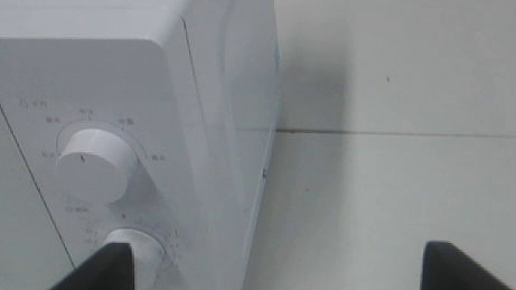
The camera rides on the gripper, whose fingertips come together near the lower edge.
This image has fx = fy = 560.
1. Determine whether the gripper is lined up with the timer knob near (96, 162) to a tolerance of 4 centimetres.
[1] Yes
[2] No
[2] No
